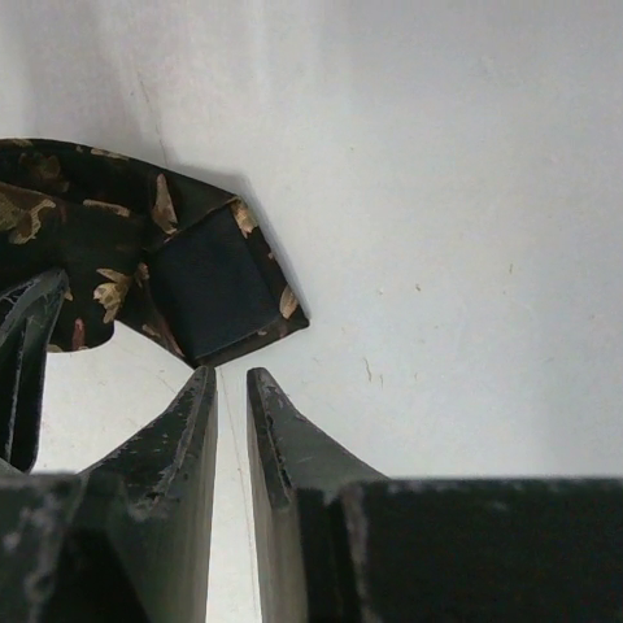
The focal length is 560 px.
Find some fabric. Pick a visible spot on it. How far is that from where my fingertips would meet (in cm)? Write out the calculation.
Where the fingertips would meet: at (229, 379), depth ≈ 14.9 cm
Fabric: at (46, 204), depth ≈ 20.2 cm
Forward = object depth - fingertip depth = 20.2 - 14.9 = 5.3 cm
Right of the fingertips ≈ -6.6 cm
Down from the fingertips ≈ -5.7 cm
Distance = √(forward² + right² + down²) = √(5.3² + (-6.6)² + (-5.7)²) = 10.2 cm
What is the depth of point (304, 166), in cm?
20.8
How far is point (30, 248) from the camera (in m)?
0.20
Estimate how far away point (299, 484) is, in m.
0.07
